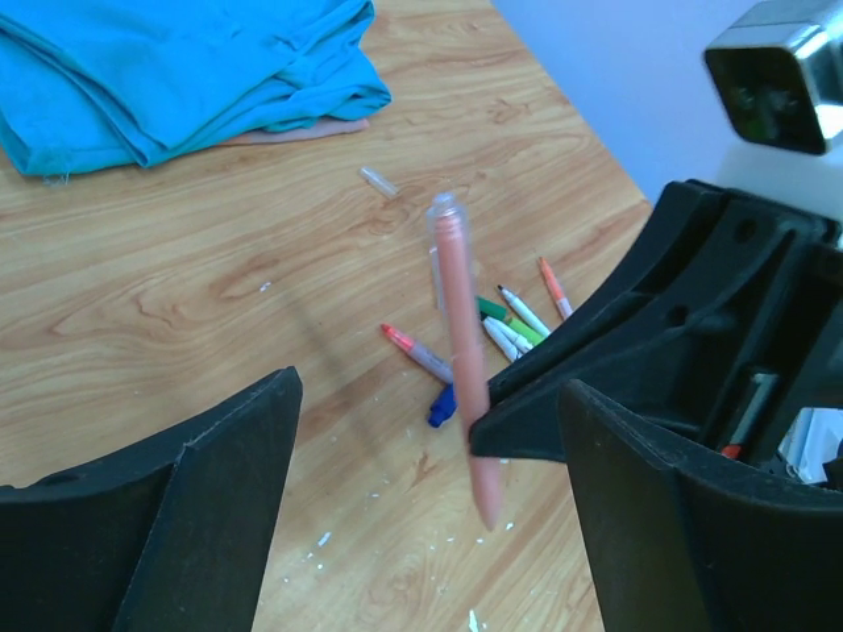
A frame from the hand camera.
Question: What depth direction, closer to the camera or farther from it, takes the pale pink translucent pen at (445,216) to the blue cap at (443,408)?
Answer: farther

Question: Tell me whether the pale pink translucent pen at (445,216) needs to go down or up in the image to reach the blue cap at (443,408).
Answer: down

